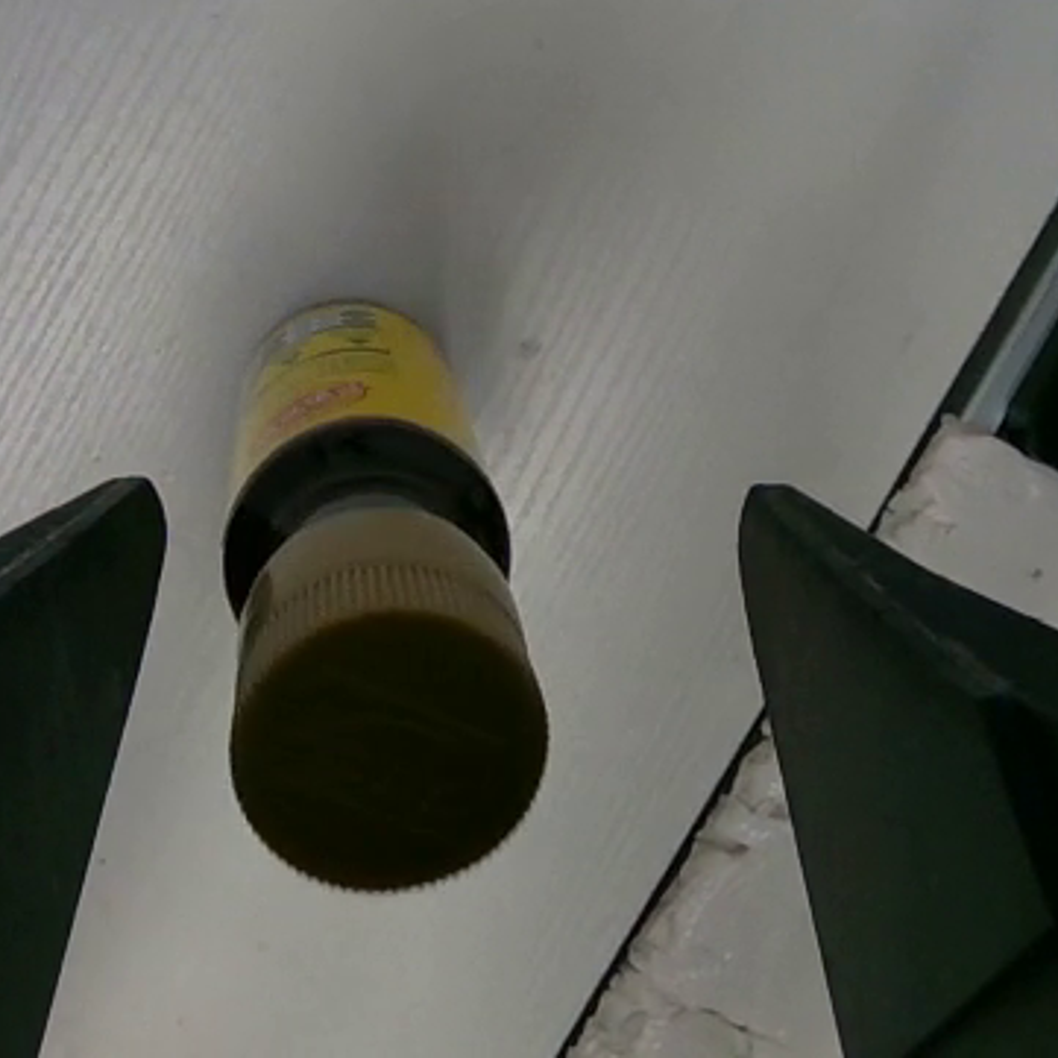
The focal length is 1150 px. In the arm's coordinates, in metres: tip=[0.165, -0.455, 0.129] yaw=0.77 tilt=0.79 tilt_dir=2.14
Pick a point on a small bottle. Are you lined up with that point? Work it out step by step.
Small bottle: at (391, 728)
Where the gripper would land, going straight down: (451, 503)
Gap right in the picture ≈ -0.013 m
Gap up in the picture ≈ -0.008 m
Picture right, in the arm's axes = (cos(yaw), sin(yaw)) = (cos(0.77), sin(0.77)) = (0.718, 0.696)
Picture up, in the arm's axes = (-sin(yaw), cos(yaw)) = (-0.696, 0.718)
Move = gap right × picture right + gap up × picture up = -0.013 × (0.718, 0.696) + (-0.008) × (-0.696, 0.718) = (-0.004, -0.015) m
Goal = tip + move = (0.165, -0.455) + (-0.004, -0.015) = (0.161, -0.470) m
Length of the move = √((-0.004)² + (-0.015)²) = 0.016 m
Lined up (within 0.02 m)? 0.016 < 0.02, so yes
